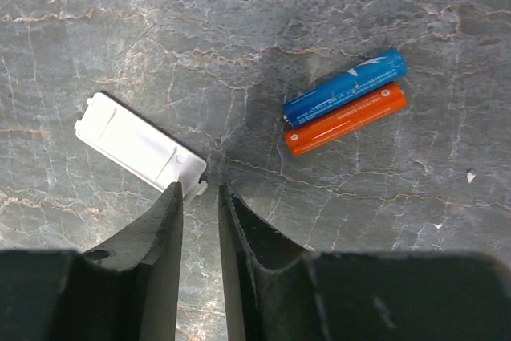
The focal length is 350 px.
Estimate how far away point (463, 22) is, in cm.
11.5
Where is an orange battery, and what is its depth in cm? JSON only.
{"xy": [382, 102], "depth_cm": 12.0}
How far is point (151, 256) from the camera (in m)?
0.073
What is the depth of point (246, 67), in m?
0.132
